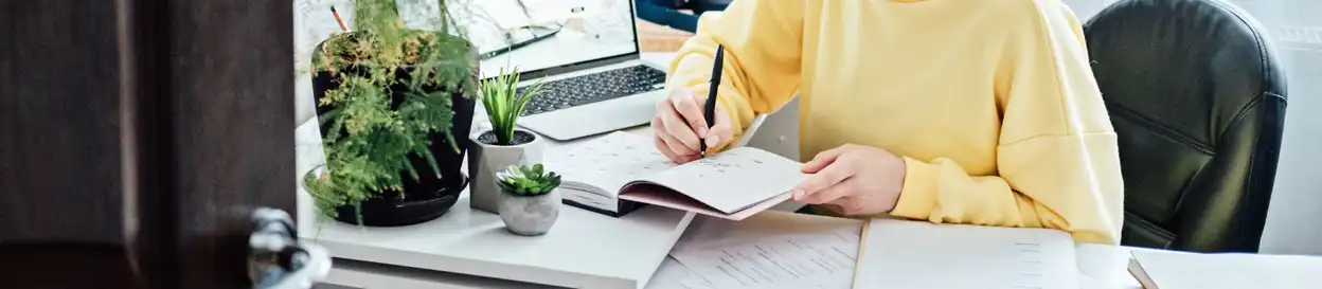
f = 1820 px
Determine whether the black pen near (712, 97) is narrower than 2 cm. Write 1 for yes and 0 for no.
1
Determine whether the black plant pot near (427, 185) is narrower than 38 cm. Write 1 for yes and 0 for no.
1
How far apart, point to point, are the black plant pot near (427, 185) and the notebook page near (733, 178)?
30.1 cm.
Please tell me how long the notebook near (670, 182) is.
24.8 cm.
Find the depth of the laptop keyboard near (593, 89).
220.5 cm.
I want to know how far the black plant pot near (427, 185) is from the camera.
168.2 cm.
